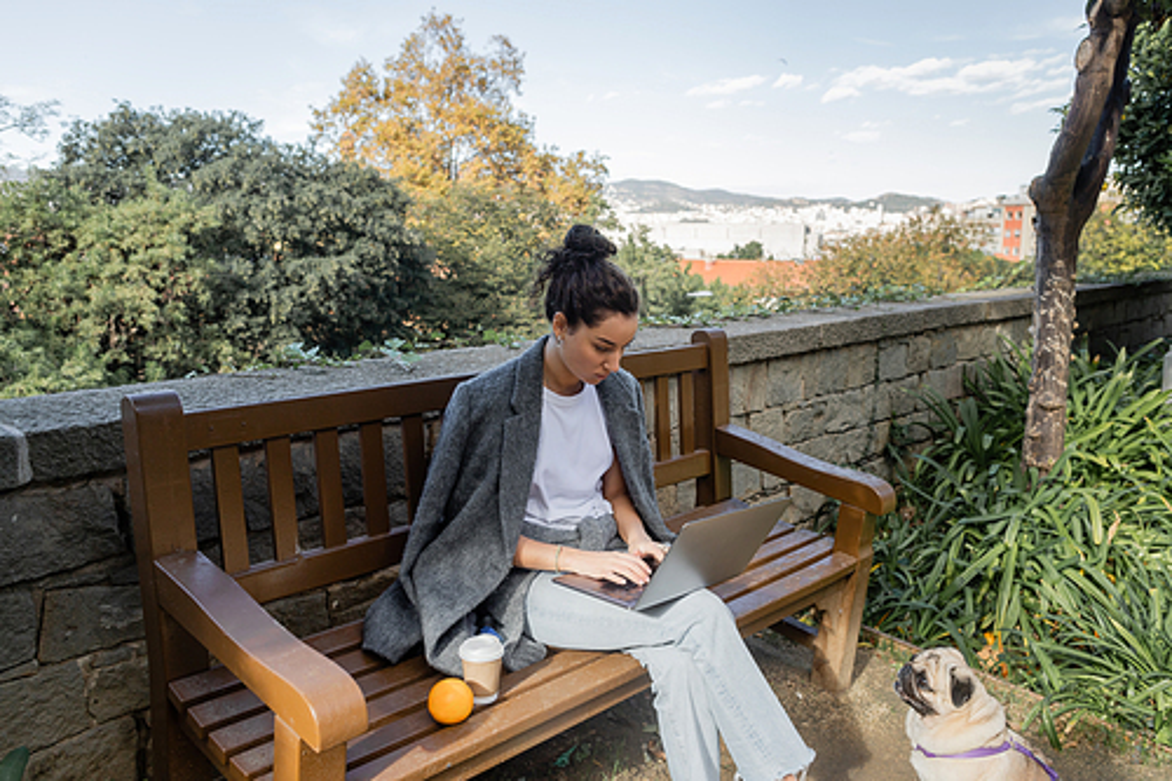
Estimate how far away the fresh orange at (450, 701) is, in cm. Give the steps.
Edges: (450, 677), (450, 726)
True size: about 9.6 cm
Apparent size = 726 - 677 = 49 px
Focal length: about 750 px
Depth = focal length * true size / apparent size = 750 * 9.6 / 49 = 146.9 cm
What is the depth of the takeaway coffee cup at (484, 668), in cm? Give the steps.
Edges: (478, 633), (491, 704)
True size: about 14.8 cm
Apparent size = sqrt((491 - 478)^2 + (704 - 633)^2) = 72 px
Depth = focal length * true size / apparent size = 750 * 14.8 / 72 = 154.2 cm
